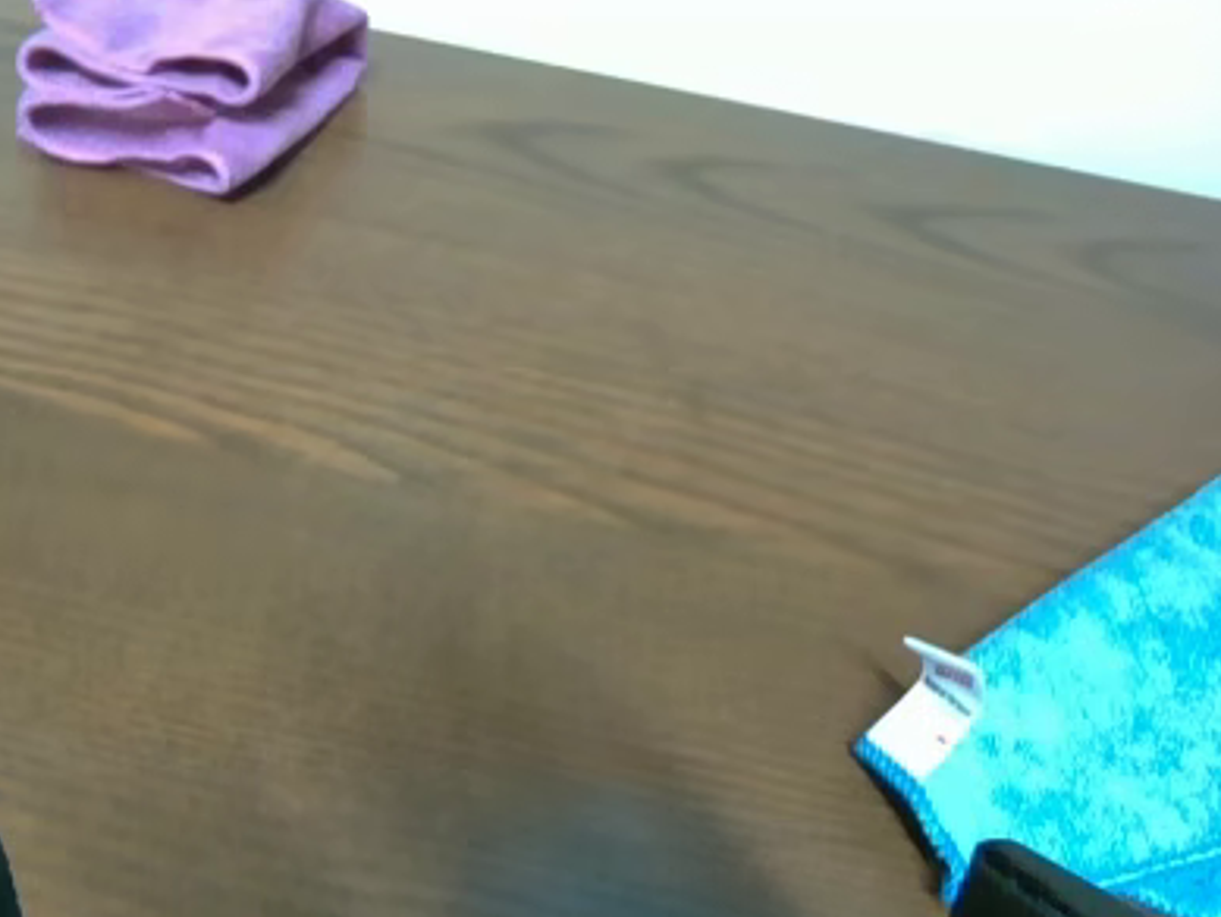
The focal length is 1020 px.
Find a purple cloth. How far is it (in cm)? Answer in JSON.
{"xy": [193, 61], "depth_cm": 40.3}
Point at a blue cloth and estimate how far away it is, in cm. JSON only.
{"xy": [1216, 748], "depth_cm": 28.9}
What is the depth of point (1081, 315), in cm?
45.8
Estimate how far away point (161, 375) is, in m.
0.34
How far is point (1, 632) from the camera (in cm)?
26.4
